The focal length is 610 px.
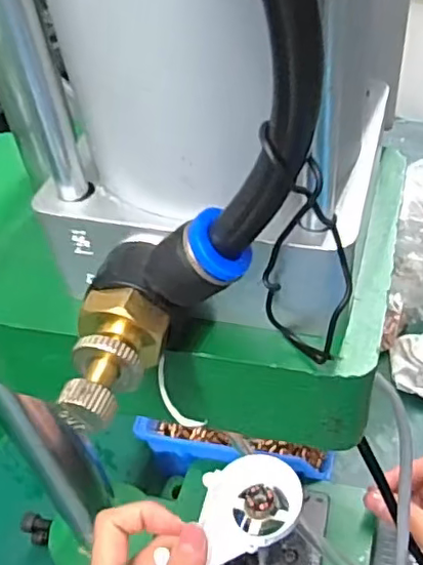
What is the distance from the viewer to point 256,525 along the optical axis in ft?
0.960

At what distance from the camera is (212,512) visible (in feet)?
0.959

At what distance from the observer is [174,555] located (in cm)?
26.4

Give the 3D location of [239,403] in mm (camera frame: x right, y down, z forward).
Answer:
(7, 31, 155)

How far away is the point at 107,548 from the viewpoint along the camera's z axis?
270 mm

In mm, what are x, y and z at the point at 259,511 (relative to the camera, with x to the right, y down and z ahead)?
(24, 112, 288)

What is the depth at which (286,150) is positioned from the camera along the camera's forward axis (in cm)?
10.1

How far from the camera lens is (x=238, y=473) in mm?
307

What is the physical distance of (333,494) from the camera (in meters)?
0.372

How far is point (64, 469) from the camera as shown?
303 millimetres

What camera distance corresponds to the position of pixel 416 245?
20.76 inches

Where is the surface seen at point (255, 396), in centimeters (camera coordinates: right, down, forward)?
(1.1, 2.9, 15.1)
